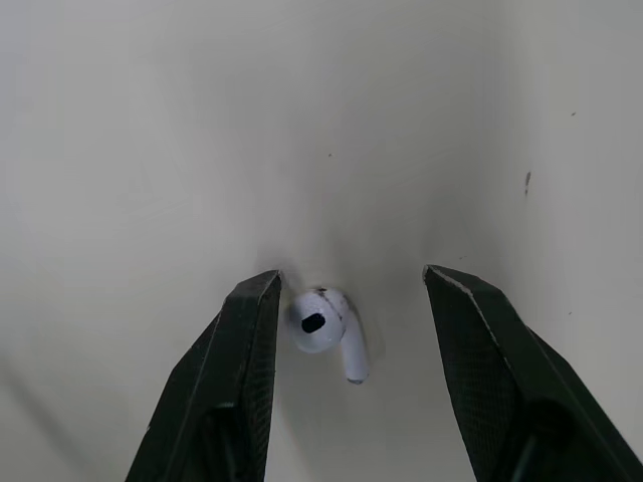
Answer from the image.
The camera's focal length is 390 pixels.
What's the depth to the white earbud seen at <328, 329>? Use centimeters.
10.2 cm.

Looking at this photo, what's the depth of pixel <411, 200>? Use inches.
4.0 in.

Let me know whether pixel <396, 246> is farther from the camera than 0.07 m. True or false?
True.

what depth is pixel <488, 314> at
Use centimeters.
7.0 cm.

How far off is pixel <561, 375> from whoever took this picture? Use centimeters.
6.3 cm.

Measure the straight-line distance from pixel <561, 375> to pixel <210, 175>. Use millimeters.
85 mm.

